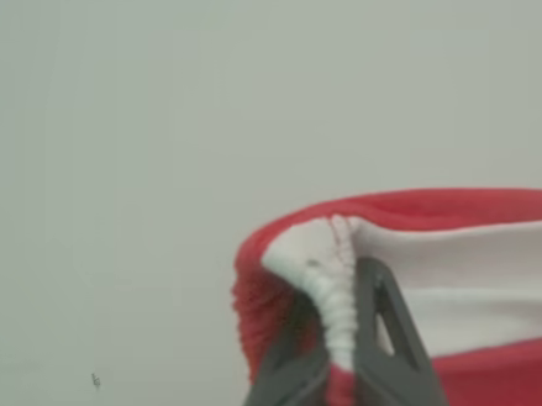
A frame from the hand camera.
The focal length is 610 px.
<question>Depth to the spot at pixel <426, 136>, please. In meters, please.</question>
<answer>Estimated at 0.412 meters.</answer>
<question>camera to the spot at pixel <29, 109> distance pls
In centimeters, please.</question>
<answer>32.3 centimeters.</answer>
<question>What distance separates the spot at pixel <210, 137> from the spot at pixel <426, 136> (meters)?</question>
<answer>Looks like 0.151 meters.</answer>
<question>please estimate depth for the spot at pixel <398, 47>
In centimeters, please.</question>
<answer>Looks like 39.5 centimeters.</answer>
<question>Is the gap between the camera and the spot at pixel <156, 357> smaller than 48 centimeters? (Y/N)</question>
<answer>Y</answer>
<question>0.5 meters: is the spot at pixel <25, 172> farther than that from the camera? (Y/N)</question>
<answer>N</answer>
